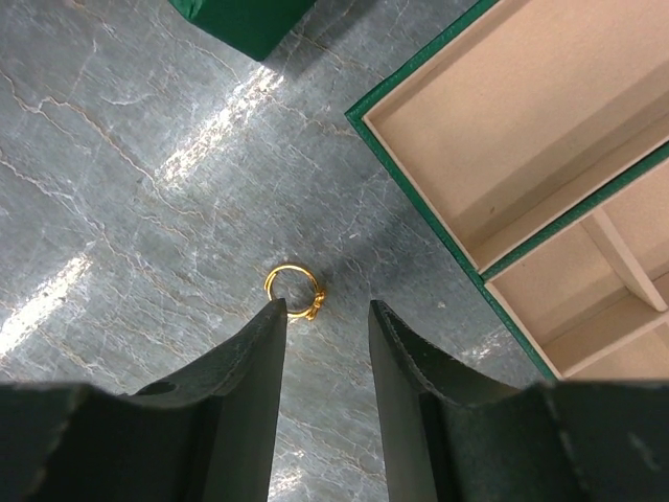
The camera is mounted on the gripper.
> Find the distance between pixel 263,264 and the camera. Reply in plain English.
Its depth is about 16.1 cm.
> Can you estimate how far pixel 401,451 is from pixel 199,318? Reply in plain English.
approx 11.3 cm
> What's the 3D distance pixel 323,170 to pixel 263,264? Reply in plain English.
4.3 cm
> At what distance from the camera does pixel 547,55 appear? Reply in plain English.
That's 12.8 cm.
